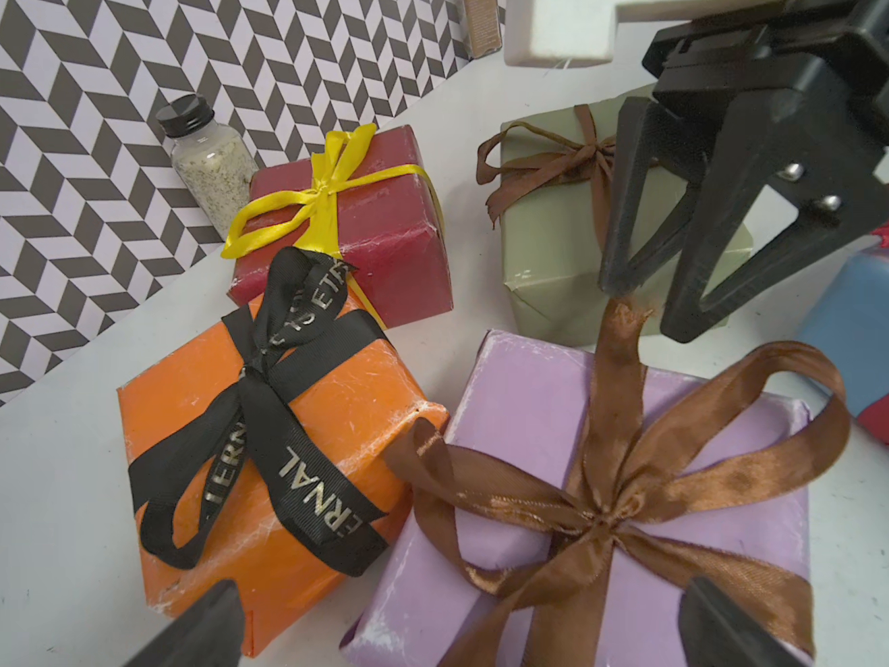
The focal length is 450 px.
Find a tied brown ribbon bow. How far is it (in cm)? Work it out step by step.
Pixel: (611, 514)
Edges: (417, 522), (811, 481)
Apparent span = √((811 - 417)² + (522 - 481)²) = 396 px
True span ≈ 13.6 cm
Depth = focal length × true span / apparent span = 450 × 13.6 / 396 = 15.5 cm
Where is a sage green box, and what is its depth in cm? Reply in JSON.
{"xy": [543, 262], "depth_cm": 25.4}
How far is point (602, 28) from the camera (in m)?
0.14
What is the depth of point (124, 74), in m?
0.38
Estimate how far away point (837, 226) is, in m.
0.15
